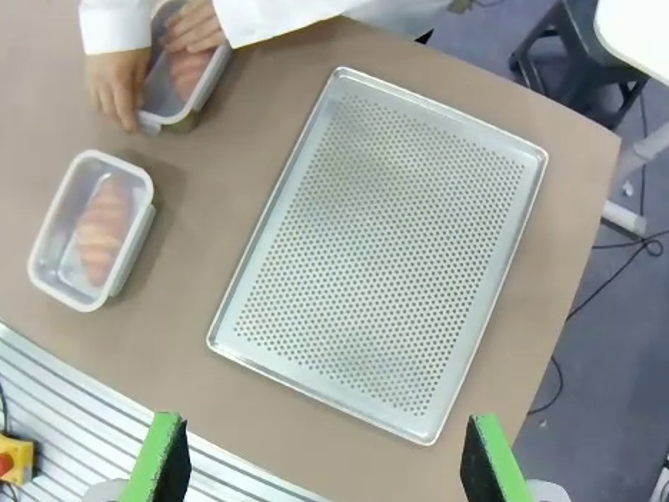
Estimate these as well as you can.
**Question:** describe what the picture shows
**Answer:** A top-down view of a brown table with a perforated metal tray and two clear containers holding croissants, one of them being handled by a person in white sleeves, with green-tipped gripper fingers at the bottom edge.

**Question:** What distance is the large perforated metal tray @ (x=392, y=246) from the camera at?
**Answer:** ~639 mm.

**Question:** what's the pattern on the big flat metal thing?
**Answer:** rows of small round holes

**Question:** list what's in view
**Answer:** A perforated metal tray, two clear containers with croissants, a person's hands, a brown table, green-tipped gripper fingers, a dark stool, cables on the floor and a red button on a yellow box.

